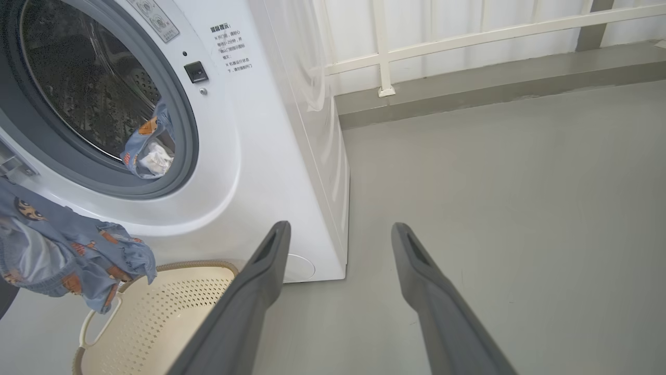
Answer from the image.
What is the Euclidean distance between pixel column 459, row 198 and pixel column 369, row 362 in cm? Tell me briefly. Answer: Roughly 42.2 cm.
Range to pixel column 462, row 244 in cm? Tell me briefly. Answer: About 52.5 cm.
In terms of distance from the camera, does pixel column 369, row 362 exceed pixel column 566, row 169? (yes/no) Answer: no
how far between pixel column 230, row 125 and pixel column 214, row 229
(in cm) Tell me briefly. Answer: Approximately 20.5 cm.
How far is pixel column 462, row 244 away from pixel column 515, row 322 in cm? Answer in a sentence. Answer: My estimate is 16.5 cm.
